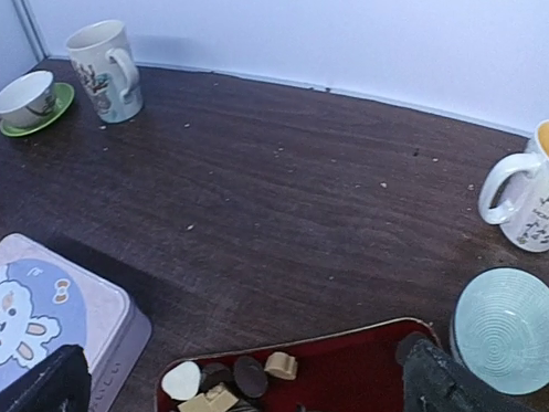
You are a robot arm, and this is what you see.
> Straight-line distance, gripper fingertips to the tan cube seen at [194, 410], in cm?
About 20.9 centimeters
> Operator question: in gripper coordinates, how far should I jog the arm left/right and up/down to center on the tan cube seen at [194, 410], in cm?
Left: 3.6 centimeters, down: 18.5 centimeters
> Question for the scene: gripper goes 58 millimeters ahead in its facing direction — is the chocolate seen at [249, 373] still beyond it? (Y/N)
Y
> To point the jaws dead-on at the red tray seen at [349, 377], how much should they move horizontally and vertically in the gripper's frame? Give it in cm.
Right: 9.0 centimeters, down: 17.9 centimeters
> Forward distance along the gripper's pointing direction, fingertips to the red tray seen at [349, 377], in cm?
About 11.6 centimeters
